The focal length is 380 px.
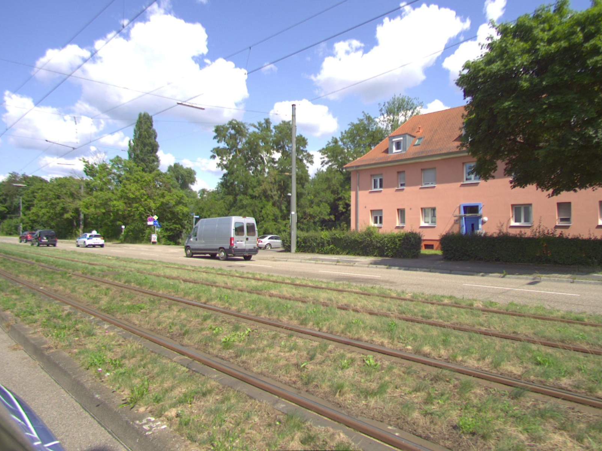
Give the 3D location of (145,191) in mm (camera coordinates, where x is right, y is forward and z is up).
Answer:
(-20820, 51669, 4525)

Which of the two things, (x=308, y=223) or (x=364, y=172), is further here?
(x=308, y=223)

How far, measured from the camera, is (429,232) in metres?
27.0

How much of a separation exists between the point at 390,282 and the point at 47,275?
405 inches

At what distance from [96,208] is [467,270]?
2449 inches

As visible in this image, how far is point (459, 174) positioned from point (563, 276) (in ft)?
45.8

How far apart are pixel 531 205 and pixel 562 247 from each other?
25.3ft

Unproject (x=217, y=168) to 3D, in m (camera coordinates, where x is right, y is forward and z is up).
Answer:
(-12.20, 55.84, 8.12)

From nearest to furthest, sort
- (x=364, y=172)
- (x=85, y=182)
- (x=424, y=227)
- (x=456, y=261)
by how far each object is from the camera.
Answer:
(x=456, y=261)
(x=424, y=227)
(x=364, y=172)
(x=85, y=182)

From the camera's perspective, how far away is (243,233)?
20.5 metres

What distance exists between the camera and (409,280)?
11.9 m

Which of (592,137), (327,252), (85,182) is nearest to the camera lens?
(592,137)

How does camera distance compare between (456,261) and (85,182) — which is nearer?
(456,261)

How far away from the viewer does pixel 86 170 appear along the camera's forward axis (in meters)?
62.4

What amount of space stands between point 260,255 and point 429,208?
534 inches

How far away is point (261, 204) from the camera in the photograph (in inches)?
1990

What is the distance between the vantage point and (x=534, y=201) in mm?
22313

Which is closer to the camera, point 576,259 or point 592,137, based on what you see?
point 592,137

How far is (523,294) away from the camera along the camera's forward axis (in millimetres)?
8653

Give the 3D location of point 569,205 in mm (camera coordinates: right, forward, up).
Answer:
(15804, 21308, 1126)

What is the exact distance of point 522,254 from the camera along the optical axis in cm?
1709

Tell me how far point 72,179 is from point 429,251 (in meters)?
70.0

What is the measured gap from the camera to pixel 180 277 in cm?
1103
